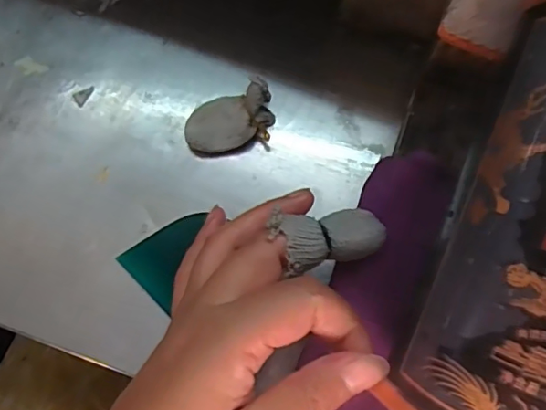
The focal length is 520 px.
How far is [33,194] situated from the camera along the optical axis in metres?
0.30

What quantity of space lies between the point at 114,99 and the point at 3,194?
85mm

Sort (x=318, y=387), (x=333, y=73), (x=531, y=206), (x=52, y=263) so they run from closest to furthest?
(x=531, y=206)
(x=318, y=387)
(x=52, y=263)
(x=333, y=73)

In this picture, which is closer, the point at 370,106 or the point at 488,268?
the point at 488,268

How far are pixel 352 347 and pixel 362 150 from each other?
0.445ft

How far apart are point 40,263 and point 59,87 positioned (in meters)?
0.11

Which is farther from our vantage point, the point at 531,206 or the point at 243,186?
the point at 243,186

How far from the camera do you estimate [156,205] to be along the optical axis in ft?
0.98

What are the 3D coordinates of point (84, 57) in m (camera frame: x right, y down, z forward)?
(-0.119, -0.093, 0.327)

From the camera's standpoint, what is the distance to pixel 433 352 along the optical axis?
183mm

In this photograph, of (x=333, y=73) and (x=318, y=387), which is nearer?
(x=318, y=387)

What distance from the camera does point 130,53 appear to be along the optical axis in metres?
0.33

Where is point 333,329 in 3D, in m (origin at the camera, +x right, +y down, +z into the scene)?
(0.024, 0.049, 0.204)

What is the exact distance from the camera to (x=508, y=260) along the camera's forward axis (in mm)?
169

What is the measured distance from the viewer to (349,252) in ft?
0.76

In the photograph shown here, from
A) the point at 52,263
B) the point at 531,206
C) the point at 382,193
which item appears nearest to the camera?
the point at 531,206

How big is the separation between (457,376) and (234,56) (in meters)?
0.23

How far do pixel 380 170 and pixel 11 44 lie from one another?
0.814ft

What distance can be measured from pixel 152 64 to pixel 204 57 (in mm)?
33

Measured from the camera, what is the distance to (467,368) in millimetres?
172

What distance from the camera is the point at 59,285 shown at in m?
0.29

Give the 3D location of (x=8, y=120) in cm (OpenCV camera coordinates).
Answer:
(-16.2, -5.2, 31.9)

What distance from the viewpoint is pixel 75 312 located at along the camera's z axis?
11.34 inches
